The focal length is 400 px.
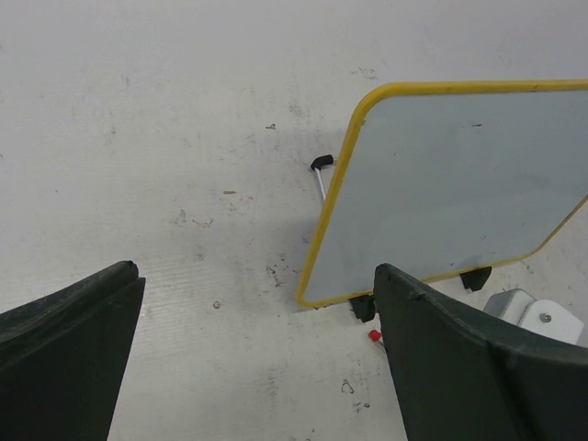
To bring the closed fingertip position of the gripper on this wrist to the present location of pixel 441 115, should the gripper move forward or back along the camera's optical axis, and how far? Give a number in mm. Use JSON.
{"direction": "forward", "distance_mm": 94}

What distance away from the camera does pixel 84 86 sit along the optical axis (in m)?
0.371

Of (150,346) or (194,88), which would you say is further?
(194,88)

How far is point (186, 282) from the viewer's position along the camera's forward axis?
34.6 cm

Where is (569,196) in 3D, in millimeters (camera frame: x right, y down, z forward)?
(255, -23, 383)

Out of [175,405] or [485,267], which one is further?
[485,267]

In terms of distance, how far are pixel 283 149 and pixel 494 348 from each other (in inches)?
14.45

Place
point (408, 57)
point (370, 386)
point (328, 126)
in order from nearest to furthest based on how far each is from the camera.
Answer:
point (370, 386) → point (328, 126) → point (408, 57)

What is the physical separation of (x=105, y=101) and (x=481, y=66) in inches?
19.66

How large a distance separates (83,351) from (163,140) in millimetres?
311

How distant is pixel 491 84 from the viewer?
24.2cm

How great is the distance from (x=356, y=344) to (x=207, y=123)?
263mm

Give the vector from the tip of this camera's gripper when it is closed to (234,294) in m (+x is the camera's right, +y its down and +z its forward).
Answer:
(-0.039, 0.048, 0.209)

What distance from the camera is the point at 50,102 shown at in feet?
1.162

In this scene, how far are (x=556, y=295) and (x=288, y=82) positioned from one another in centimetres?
40.2

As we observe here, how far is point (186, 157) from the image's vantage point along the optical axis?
1.256 feet

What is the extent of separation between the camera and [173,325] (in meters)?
0.332

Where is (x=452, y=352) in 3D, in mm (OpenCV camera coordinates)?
(33, 28, 84)

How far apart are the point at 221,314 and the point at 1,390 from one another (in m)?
0.284

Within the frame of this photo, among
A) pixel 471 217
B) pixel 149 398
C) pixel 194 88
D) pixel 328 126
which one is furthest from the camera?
pixel 328 126

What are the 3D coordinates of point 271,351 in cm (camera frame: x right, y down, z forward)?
(-2.1, 11.7, 35.2)

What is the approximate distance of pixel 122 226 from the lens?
34.3cm

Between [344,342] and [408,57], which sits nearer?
[344,342]

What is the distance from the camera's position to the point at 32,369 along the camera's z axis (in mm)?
79

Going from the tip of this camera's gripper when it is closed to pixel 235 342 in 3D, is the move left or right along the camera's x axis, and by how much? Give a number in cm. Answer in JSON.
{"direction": "left", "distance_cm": 3.7}

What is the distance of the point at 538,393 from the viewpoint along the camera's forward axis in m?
0.057

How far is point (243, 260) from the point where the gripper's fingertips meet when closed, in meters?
0.224
